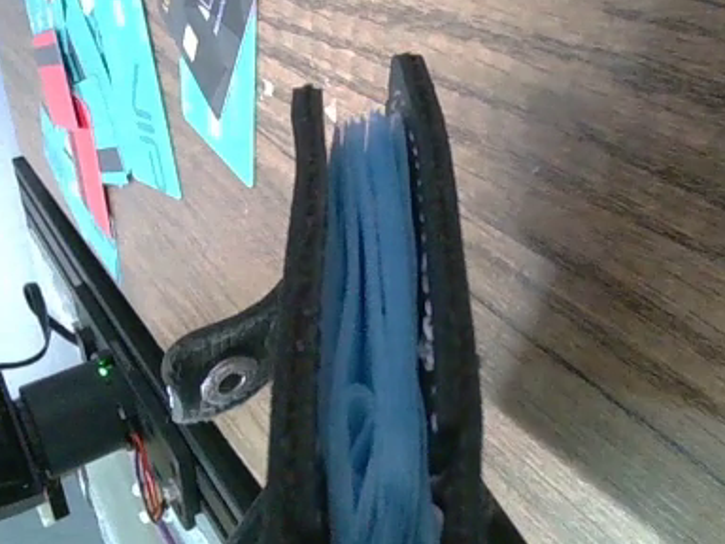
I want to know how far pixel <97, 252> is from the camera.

About 0.476 m

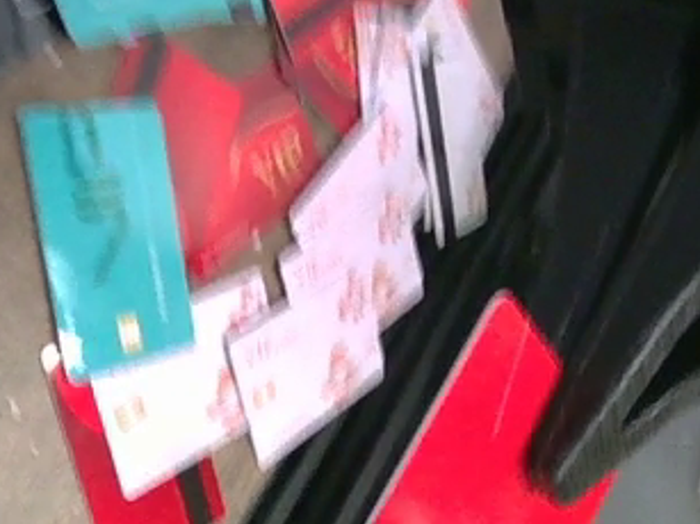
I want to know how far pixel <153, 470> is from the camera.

About 0.301 m

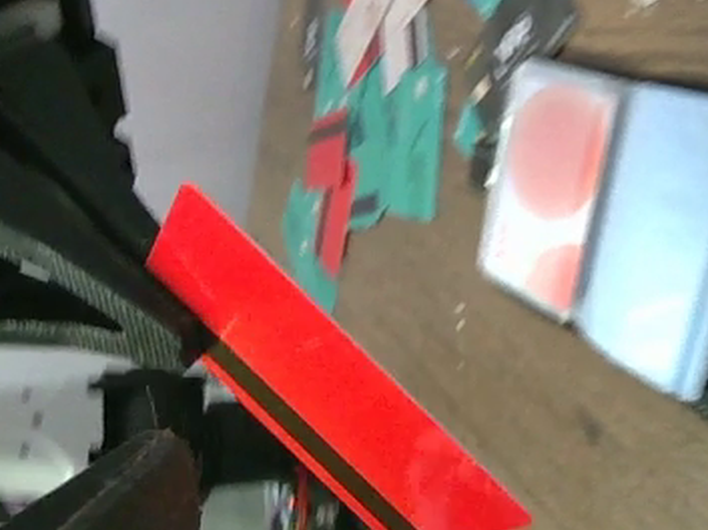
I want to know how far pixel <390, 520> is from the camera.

About 0.160 m

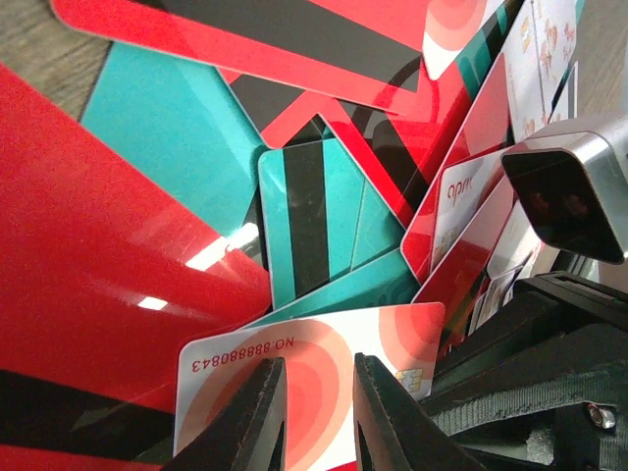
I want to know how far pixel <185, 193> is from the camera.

About 0.072 m

